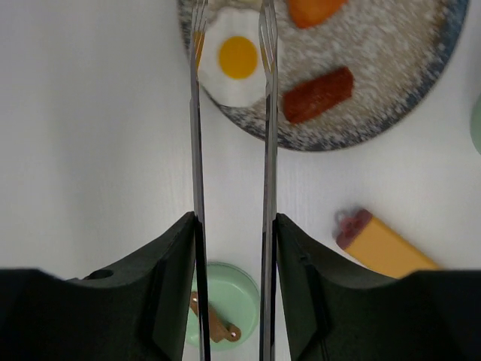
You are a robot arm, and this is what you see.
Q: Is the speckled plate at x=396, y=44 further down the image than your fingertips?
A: No.
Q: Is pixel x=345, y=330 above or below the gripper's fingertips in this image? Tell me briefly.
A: In the image, pixel x=345, y=330 is below the gripper's fingertips.
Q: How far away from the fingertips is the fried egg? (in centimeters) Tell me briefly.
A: Approximately 18.2 centimeters.
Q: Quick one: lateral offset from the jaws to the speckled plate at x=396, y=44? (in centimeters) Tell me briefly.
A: Estimate: 15.5 centimeters right.
